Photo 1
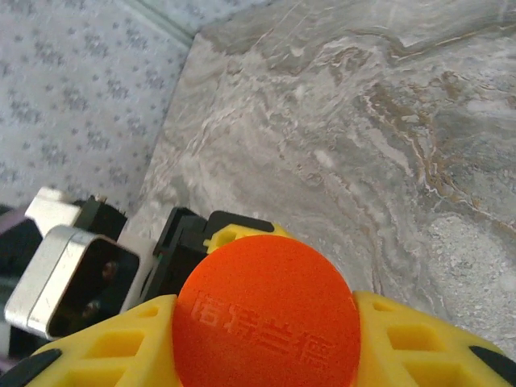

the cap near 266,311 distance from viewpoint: 3 inches
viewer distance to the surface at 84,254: 5 inches
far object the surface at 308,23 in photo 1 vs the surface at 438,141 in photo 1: The surface at 308,23 in photo 1
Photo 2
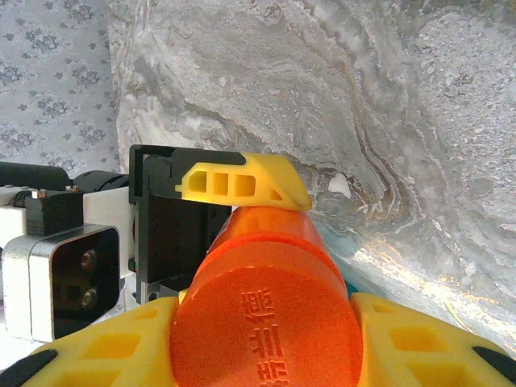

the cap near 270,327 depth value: 3 inches
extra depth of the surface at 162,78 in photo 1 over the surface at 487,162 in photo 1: 19 inches
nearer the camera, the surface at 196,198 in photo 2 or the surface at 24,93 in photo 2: The surface at 196,198 in photo 2
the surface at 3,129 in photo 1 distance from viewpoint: 22 inches
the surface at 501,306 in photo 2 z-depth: 7 inches
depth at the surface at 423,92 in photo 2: 8 inches
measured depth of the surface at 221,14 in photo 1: 24 inches
